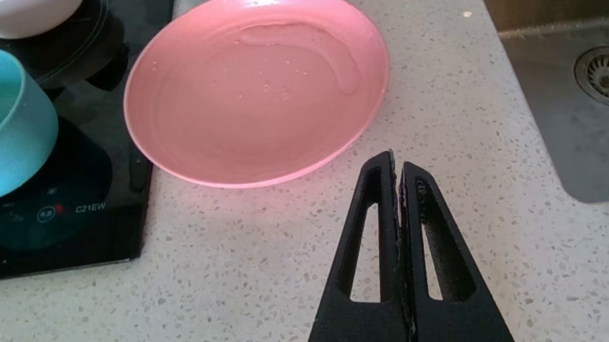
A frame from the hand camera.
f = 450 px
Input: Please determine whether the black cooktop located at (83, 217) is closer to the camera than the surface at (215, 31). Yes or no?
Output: Yes
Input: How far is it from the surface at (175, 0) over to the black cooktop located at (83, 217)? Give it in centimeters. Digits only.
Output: 24.1
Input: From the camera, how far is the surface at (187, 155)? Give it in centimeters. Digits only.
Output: 33.2
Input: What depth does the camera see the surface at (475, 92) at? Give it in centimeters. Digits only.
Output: 32.9
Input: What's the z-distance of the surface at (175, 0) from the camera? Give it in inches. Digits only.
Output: 18.0
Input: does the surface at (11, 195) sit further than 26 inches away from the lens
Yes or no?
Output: No
